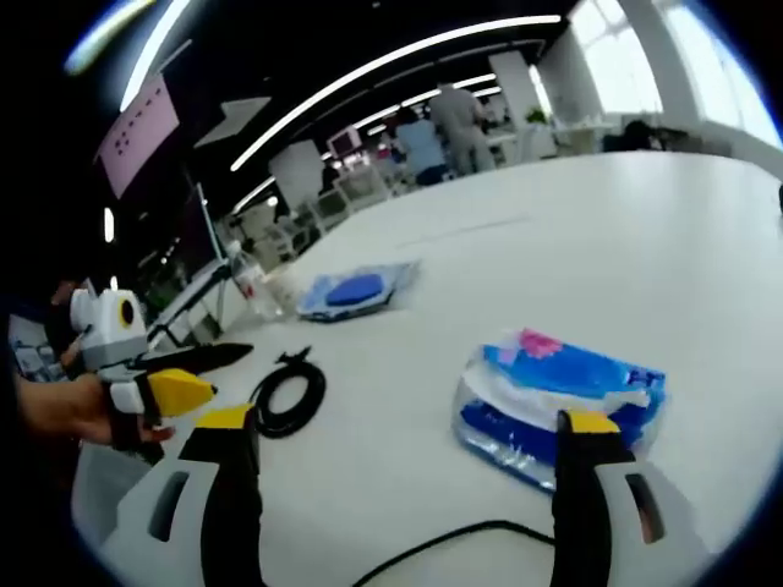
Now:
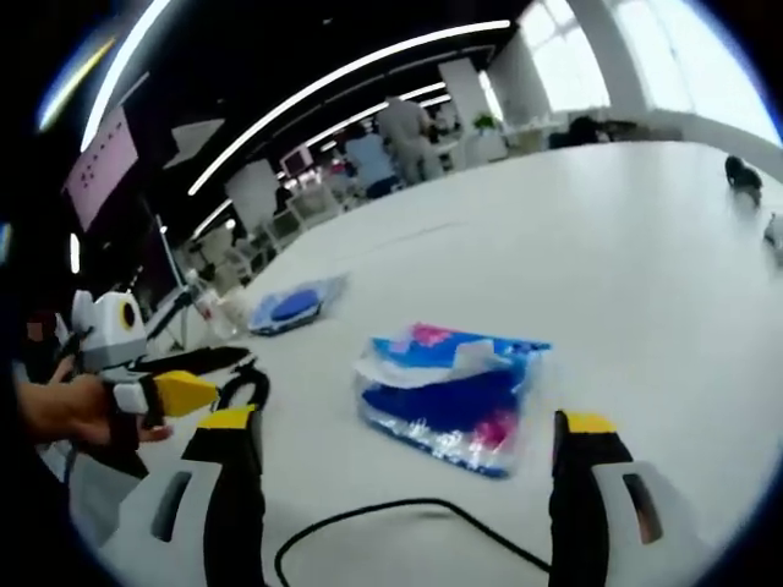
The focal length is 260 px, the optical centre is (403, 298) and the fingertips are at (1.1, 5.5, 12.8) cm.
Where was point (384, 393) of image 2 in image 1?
[488, 412]
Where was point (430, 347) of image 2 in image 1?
[538, 360]
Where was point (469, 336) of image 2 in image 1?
[580, 352]
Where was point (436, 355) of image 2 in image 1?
[551, 372]
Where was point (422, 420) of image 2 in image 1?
[533, 449]
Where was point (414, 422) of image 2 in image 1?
[522, 451]
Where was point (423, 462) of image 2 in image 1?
[527, 496]
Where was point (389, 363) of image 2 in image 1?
[503, 379]
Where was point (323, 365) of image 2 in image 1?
[397, 365]
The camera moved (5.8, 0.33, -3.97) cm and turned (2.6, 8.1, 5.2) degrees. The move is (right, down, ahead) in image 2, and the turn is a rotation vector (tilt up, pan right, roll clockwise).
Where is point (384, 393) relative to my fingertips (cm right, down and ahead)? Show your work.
Match in image 1: (488, 412)
Lens distortion: too large to triangulate
Depth by eye ≈ 19.6 cm
Right of the camera ≈ -1.5 cm
Down from the camera ≈ 7.5 cm
From the fingertips = (right, down, depth) − fingertips = (-1.5, 7.5, 19.6) − (1.1, 5.5, 12.8) = (-2.6, 2.0, 6.8) cm
Between the fingers? no
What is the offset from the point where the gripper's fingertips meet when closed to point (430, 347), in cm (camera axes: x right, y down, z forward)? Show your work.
Match in image 1: (538, 360)
Lens distortion: too large to triangulate
Depth by eye ≈ 22.6 cm
Right of the camera = (x − centre x) × depth / focal length = (430 − 403) × 22.6 / 260 = 2.3 cm
Down from the camera = (y − centre y) × depth / focal length = (347 − 298) × 22.6 / 260 = 4.3 cm
From the fingertips = (right, down, depth) − fingertips = (2.3, 4.3, 22.6) − (1.1, 5.5, 12.8) = (1.2, -1.2, 9.8) cm
Between the fingers? no
